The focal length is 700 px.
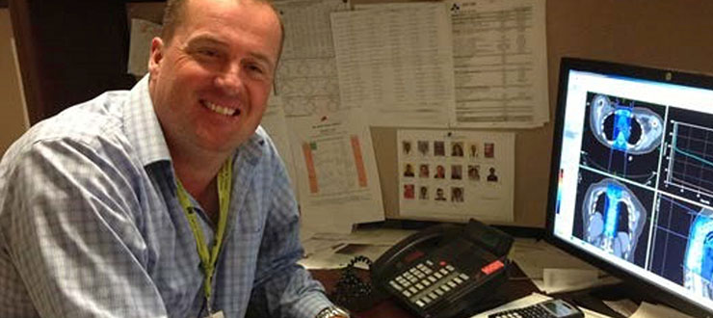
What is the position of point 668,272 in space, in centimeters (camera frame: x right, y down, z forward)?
(51, 18, 114)

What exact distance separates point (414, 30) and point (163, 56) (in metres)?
0.60

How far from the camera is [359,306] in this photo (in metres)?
1.32

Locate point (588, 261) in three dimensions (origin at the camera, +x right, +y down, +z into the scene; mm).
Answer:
(431, 191, 1303)

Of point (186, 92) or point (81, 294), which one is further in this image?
point (186, 92)

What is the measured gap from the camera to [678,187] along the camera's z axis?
1100 millimetres

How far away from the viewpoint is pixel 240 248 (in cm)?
127

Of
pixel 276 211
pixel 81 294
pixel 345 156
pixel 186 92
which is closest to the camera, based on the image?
pixel 81 294

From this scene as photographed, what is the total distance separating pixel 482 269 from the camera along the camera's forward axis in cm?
129

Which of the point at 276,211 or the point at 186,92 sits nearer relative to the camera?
the point at 186,92

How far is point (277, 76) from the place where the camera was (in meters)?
1.66

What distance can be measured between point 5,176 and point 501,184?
101 centimetres

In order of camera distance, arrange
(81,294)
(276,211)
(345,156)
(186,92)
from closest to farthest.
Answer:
(81,294) → (186,92) → (276,211) → (345,156)

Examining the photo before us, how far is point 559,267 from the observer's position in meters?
1.45

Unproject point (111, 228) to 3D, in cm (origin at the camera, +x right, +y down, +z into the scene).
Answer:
(-34, 10, 97)

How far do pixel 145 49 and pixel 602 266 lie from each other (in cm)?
116

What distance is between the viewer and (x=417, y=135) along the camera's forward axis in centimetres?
161

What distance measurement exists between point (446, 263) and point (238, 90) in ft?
1.69

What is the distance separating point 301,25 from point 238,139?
515 mm

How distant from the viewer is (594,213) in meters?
1.28

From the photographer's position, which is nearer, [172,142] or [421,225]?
[172,142]

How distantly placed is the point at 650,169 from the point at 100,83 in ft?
4.02

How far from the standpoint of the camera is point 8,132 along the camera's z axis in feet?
6.12
